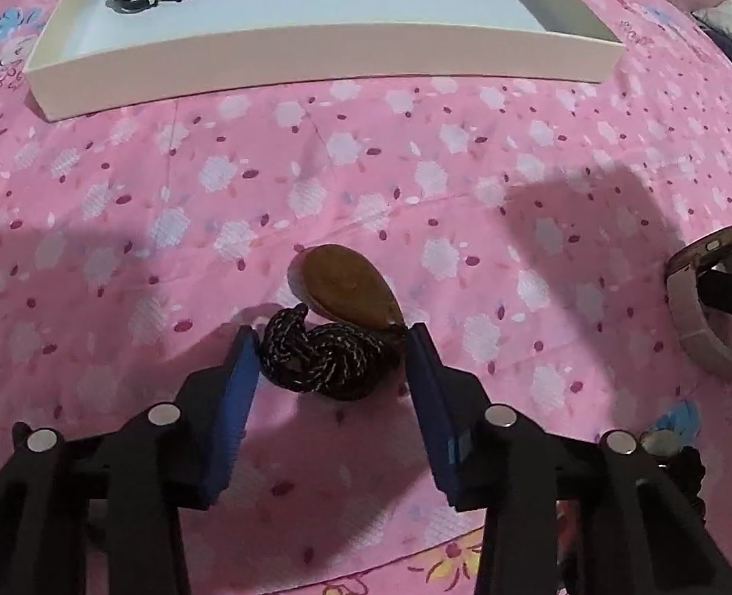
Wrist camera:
**Question:** So how far away from us is the brown pendant at 347,286 in this picture? Measure in cm.
**Answer:** 13.3 cm

**Question:** Estimate the distance that separates the pink bedspread at 262,180 and the brown pendant at 347,286. Measure in cm.
**Answer:** 5.7 cm

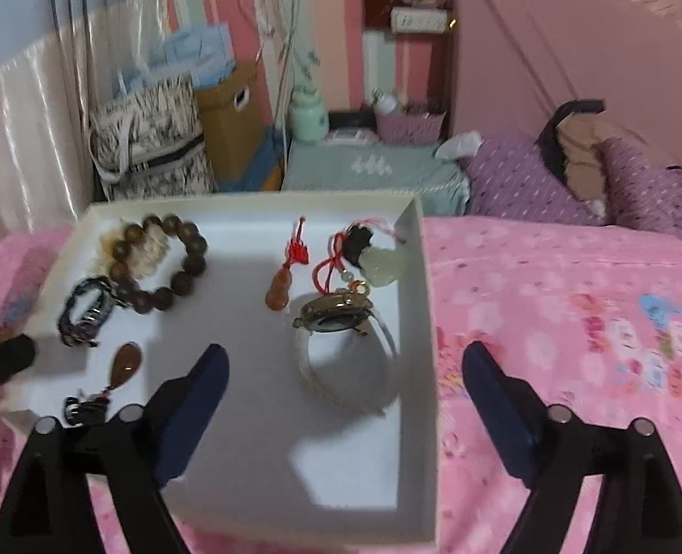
**Question:** So how far away from us is the white tray at 419,384 in this picture? Measure in cm.
**Answer:** 18.7 cm

**Question:** Estimate the distance that separates the watch at 343,352 and point 349,425. Measure in cm.
**Answer:** 4.8 cm

